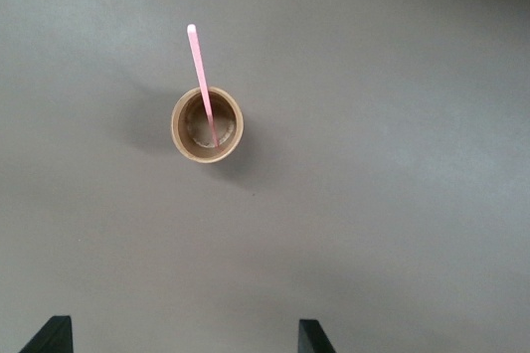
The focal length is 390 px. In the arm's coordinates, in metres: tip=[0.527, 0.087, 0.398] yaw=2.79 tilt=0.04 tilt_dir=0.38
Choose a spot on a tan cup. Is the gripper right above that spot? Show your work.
Tan cup: pixel (199, 133)
Spot straight below the gripper: (211, 189)
Offset right in the picture ~ -0.016 m
Offset up in the picture ~ 0.081 m
Picture right, in the arm's axes = (cos(yaw), sin(yaw)) = (cos(2.79), sin(2.79)) = (-0.939, 0.344)
Picture up, in the arm's axes = (-sin(yaw), cos(yaw)) = (-0.344, -0.939)
Move = offset right * picture right + offset up * picture up = -0.016 * (-0.939, 0.344) + 0.081 * (-0.344, -0.939) = (-0.013, -0.082) m
New position = tip + move = (0.527, 0.087) + (-0.013, -0.082) = (0.514, 0.005) m
Distance to move = sqrt((-0.013)**2 + (-0.082)**2) = 0.083 m
Lined up (within 0.02 m)? 0.083 >= 0.02, so no
